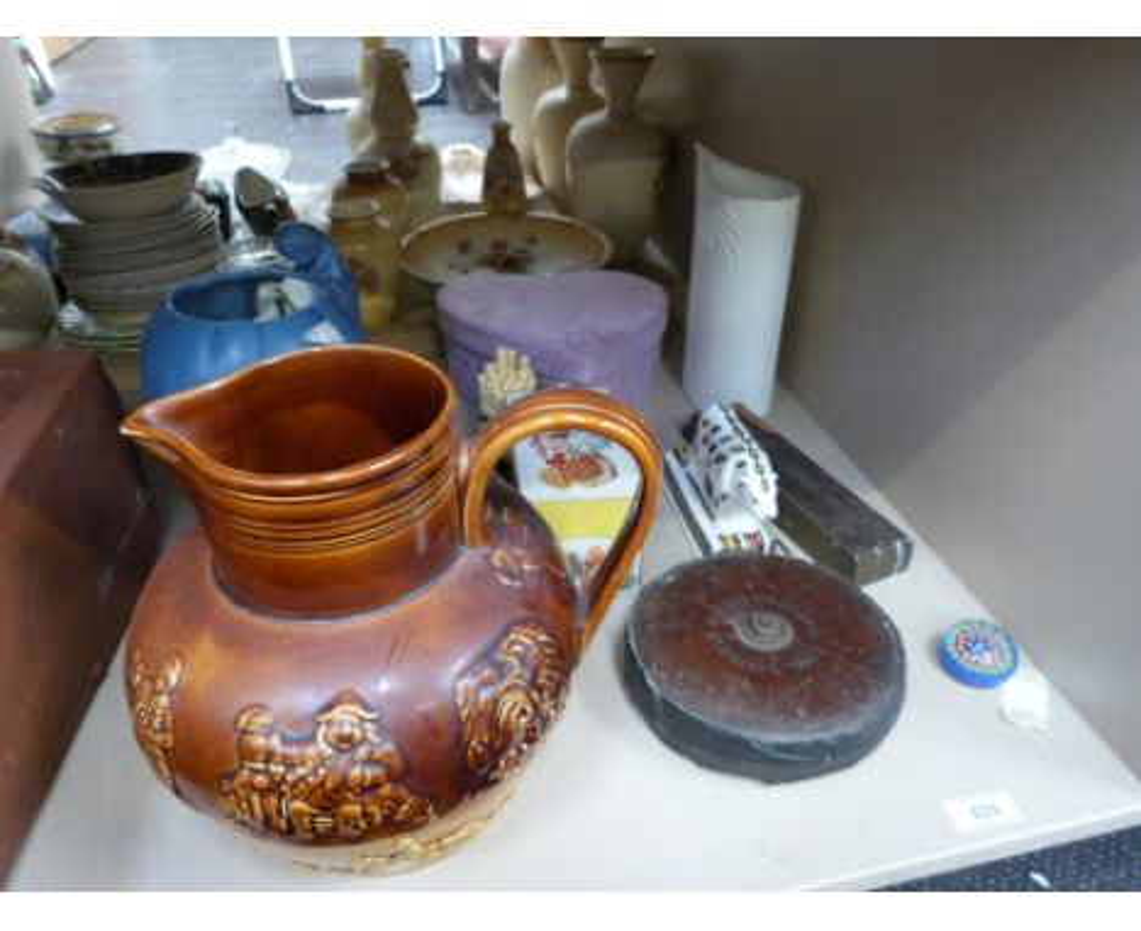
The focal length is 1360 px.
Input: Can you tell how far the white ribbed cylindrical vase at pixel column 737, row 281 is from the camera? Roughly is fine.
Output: 96 cm
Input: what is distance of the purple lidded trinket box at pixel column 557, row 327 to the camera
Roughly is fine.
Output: 96 cm
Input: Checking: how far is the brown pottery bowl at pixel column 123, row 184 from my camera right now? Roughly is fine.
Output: 99 cm
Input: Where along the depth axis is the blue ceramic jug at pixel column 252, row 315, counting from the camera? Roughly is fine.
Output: 88 cm
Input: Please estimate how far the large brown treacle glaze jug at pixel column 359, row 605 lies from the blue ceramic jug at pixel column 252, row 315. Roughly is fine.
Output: 31 cm
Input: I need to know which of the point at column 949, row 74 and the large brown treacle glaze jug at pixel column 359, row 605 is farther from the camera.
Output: the point at column 949, row 74
